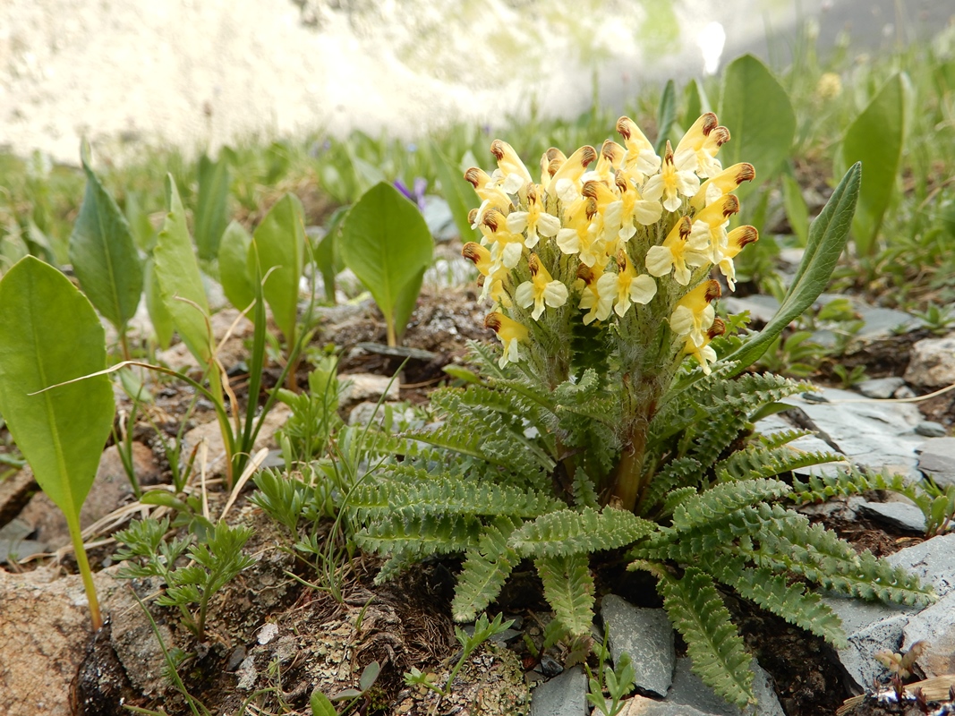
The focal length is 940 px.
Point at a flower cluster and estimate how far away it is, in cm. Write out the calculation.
Pixel: (611, 236)
Edges: (465, 256), (752, 227)
Size in the image = √((752 − 465)² + (256 − 227)²) = 288 px
Actual size ≈ 7.5 cm
Distance from the camera = focal length × actual size / size in the image = 940 × 7.5 / 288 = 24.5 cm
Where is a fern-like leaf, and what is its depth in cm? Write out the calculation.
Pixel: (578, 532)
Edges: (511, 540), (652, 524)
Size in the image = √((652 − 511)² + (540 − 524)²) = 142 px
Actual size ≈ 3.7 cm
Distance from the camera = focal length × actual size / size in the image = 940 × 3.7 / 142 = 24.5 cm
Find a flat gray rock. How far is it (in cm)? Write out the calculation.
Pixel: (865, 429)
Edges: (786, 398), (915, 449)
Size in the image = √((915 − 786)² + (449 − 398)²) = 139 px
Actual size ≈ 5.0 cm
Distance from the camera = focal length × actual size / size in the image = 940 × 5.0 / 139 = 33.8 cm
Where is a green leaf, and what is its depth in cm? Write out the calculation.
Pixel: (809, 268)
Edges: (737, 373), (860, 166)
Size in the image = √((860 − 737)² + (373 − 166)²) = 241 px
Actual size ≈ 6.3 cm
Distance from the camera = focal length × actual size / size in the image = 940 × 6.3 / 241 = 24.6 cm
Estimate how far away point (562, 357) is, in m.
0.265
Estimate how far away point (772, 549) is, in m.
0.252
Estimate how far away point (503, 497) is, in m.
0.262
